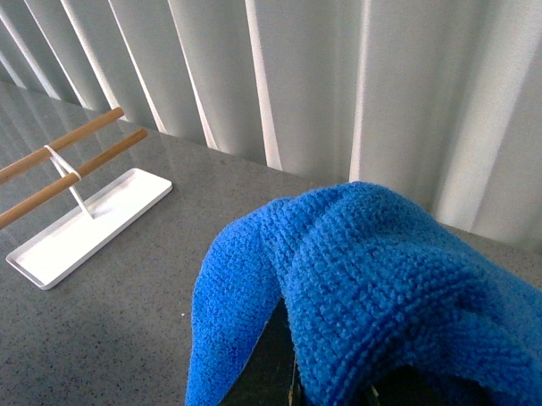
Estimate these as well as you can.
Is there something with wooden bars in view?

Yes, on the left

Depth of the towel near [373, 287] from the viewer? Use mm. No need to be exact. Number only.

65

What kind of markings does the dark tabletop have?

Fine speckles

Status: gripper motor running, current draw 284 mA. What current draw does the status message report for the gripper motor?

The reported current draw is 284 mA.

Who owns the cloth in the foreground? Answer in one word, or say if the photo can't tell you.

Unknown

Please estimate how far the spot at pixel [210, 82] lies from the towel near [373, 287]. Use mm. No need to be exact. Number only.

605

